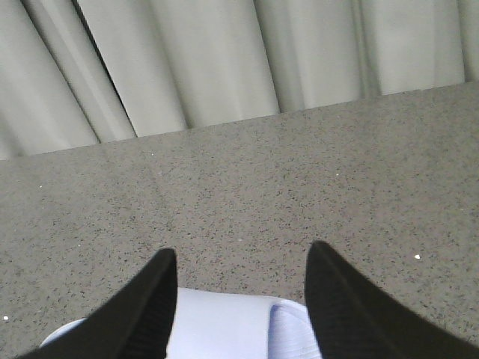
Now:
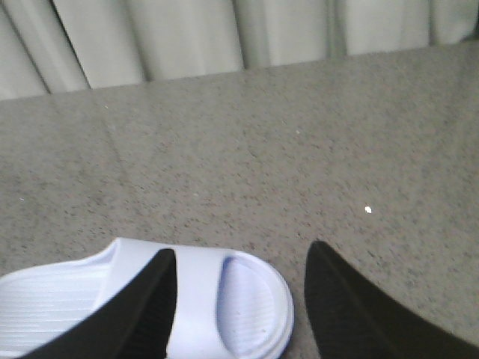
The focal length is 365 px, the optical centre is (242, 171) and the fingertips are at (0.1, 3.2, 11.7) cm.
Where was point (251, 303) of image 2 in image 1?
[302, 353]
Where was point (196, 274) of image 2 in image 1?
[244, 321]
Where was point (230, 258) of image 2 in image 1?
[277, 306]
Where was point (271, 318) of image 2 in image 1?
out of view
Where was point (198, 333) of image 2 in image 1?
out of view
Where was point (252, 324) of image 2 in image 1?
out of view
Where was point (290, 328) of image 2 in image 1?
out of view
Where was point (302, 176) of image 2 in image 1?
[345, 220]
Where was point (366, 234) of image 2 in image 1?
[417, 283]
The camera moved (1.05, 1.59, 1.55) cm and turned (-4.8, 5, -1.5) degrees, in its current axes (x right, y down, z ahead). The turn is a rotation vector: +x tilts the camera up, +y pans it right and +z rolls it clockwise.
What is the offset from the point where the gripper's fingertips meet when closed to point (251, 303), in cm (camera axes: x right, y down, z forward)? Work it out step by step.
Match in image 1: (302, 353)
Lens distortion: small, but the shift is too small to rely on once the turn is undone
Depth by eye ≈ 25.6 cm
Right of the camera = (x − centre x) × depth ÷ focal length = (251 − 242) × 25.6 ÷ 365 = 0.6 cm
Down from the camera = (y − centre y) × depth ÷ focal length = (303 − 171) × 25.6 ÷ 365 = 9.3 cm
Offset = (right, down, depth) − fingertips = (0.6, 9.3, 25.6) − (0.1, 3.2, 11.7) = (0.5, 6.1, 13.9) cm
Between the fingers? no
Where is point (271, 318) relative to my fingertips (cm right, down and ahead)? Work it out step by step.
Match in image 1: out of view, so can't triangulate
Depth by eye ≈ 24.2 cm
Right of the camera = (x − centre x) × depth ÷ focal length = (271 − 242) × 24.2 ÷ 365 = 1.9 cm
Down from the camera = (y − centre y) × depth ÷ focal length = (318 − 171) × 24.2 ÷ 365 = 9.7 cm
Offset = (right, down, depth) − fingertips = (1.9, 9.7, 24.2) − (0.1, 3.2, 11.7) = (1.8, 6.5, 12.5) cm
Between the fingers? no
